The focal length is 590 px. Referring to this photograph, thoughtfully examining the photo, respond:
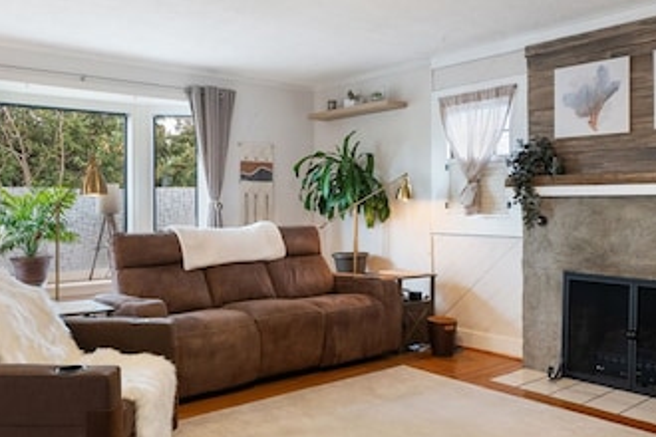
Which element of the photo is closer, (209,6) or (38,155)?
(209,6)

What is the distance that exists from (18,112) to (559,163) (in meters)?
4.37

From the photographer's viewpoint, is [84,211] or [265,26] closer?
[265,26]

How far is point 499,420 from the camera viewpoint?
11.0 ft

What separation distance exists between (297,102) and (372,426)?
157 inches

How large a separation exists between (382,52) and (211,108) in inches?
66.2

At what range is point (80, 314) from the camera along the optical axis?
3291mm

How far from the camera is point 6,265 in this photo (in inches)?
184

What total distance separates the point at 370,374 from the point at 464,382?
651 millimetres

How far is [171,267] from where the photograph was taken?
4.25m

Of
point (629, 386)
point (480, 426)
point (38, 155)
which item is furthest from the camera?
point (38, 155)

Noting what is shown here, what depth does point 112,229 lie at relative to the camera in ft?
17.2

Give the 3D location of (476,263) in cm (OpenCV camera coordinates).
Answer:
(125, 39, 510)

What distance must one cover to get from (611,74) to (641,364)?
199 cm

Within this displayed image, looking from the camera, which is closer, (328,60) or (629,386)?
(629,386)

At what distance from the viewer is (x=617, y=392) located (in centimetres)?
399

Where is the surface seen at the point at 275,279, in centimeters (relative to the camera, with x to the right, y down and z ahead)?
(-44, 50, 475)

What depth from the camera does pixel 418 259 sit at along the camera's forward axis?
5557mm

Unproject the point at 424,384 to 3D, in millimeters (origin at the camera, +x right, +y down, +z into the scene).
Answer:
(644, 1134, 4018)

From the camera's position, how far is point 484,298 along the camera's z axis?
16.6 ft

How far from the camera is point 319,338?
4253 mm

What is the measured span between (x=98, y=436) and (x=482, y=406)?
95.2 inches

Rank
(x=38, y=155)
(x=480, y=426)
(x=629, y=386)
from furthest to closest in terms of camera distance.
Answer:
1. (x=38, y=155)
2. (x=629, y=386)
3. (x=480, y=426)
